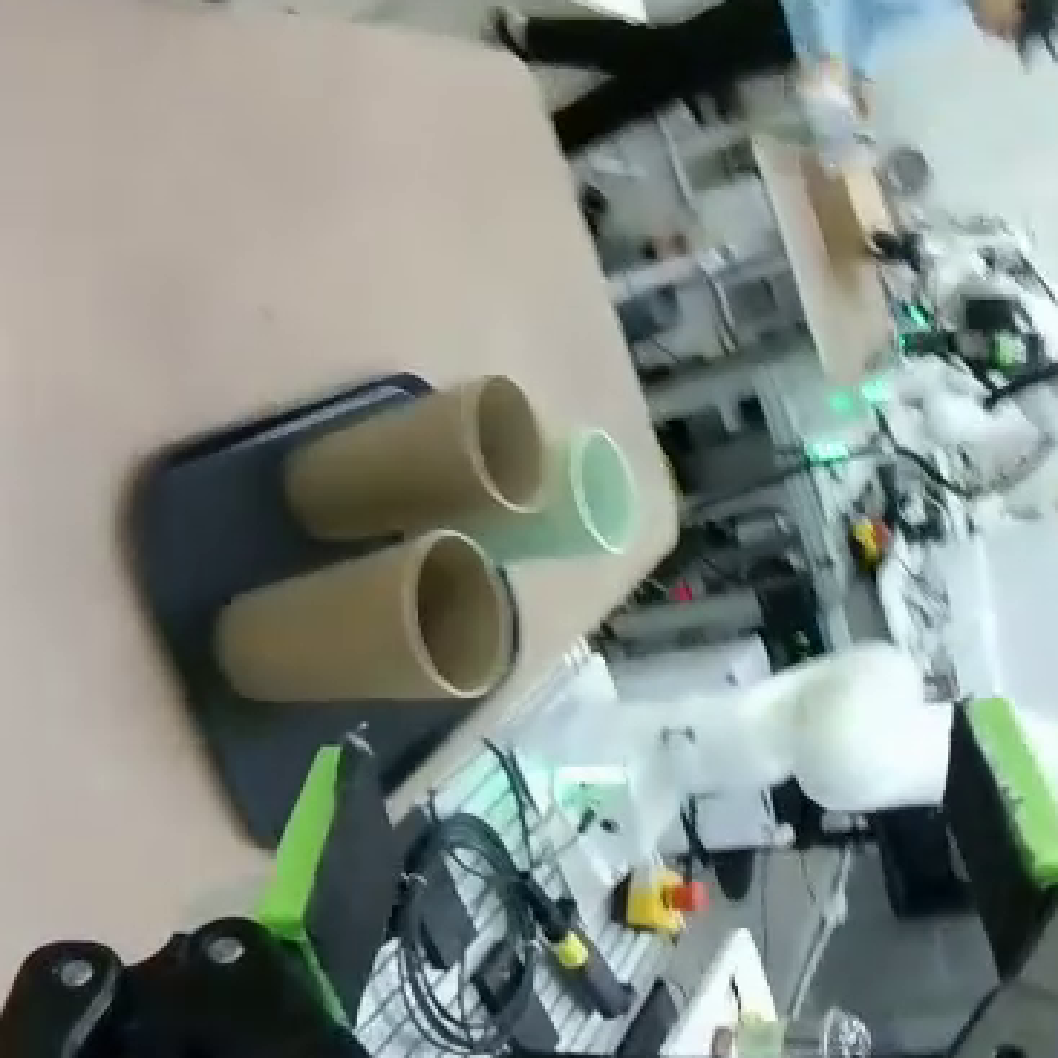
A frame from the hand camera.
To pick up the tan cup located at (405, 621), how wide is it across? (Unit: m)
Answer:
0.074
Looking at this photo, what's the depth of the tan cup located at (405, 621)? (Unit: m)
Answer:
0.495
